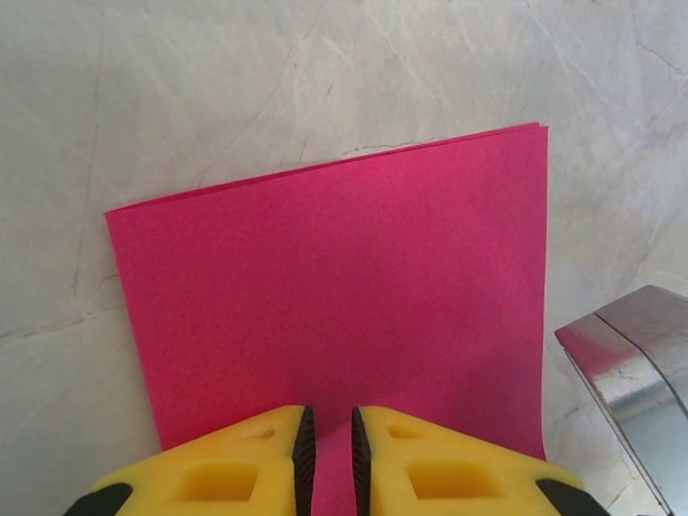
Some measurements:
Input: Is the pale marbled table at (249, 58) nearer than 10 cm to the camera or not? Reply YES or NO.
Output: YES.
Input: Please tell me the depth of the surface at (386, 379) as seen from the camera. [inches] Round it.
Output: 4 in.
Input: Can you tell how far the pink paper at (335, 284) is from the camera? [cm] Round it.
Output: 9 cm.
